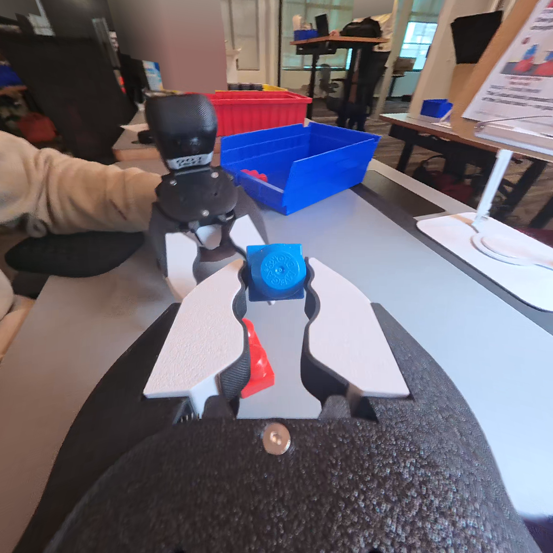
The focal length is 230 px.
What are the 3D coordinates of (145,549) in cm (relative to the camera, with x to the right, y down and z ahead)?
(-2.1, 4.3, 3.7)

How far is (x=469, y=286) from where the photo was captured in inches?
12.38

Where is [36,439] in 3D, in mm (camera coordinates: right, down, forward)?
(-188, 128, 182)

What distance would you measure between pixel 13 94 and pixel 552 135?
202.64 inches

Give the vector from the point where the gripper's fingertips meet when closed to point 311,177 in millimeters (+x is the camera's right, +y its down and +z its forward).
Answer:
(65, -174, 283)

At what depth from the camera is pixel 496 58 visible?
1.021ft

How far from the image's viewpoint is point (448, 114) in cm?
171.3

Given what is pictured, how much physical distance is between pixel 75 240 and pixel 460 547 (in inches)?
18.03

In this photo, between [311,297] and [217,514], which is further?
[311,297]

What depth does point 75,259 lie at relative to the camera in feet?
1.030

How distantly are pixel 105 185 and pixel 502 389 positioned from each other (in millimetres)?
494

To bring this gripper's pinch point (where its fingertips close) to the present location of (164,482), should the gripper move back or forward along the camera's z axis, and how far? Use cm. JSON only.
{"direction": "back", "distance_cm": 10.1}

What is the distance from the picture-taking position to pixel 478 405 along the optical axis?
205 millimetres

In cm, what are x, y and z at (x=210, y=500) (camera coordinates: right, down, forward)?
(-1.2, 4.0, 4.1)

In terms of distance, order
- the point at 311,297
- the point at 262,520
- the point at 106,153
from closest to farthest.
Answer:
the point at 262,520
the point at 311,297
the point at 106,153

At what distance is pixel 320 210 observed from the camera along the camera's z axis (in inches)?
18.48

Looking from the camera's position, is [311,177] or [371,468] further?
[311,177]

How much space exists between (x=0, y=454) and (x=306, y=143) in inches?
29.30

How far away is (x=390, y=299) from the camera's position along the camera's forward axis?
297 mm

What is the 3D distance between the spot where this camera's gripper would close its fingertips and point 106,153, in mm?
1298

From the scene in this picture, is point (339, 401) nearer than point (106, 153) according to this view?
Yes

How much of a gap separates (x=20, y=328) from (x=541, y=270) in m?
0.675

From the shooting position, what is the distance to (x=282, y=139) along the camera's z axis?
584 millimetres

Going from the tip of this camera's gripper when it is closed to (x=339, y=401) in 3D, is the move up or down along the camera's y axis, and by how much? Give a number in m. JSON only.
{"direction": "down", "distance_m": 0.040}

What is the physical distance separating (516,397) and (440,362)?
0.062 m

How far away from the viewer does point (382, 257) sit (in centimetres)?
36.0

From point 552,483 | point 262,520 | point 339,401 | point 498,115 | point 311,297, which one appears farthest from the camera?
point 498,115
